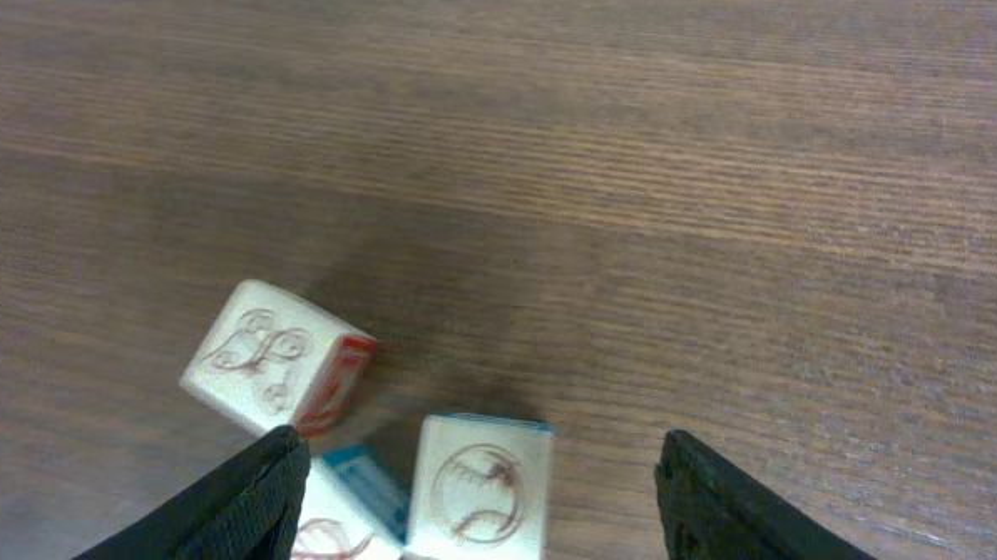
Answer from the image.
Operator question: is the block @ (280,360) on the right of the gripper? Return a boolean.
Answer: False
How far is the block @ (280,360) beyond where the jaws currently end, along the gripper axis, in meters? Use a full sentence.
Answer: The along-axis distance from the fingertips to the block @ (280,360) works out to 0.039 m.
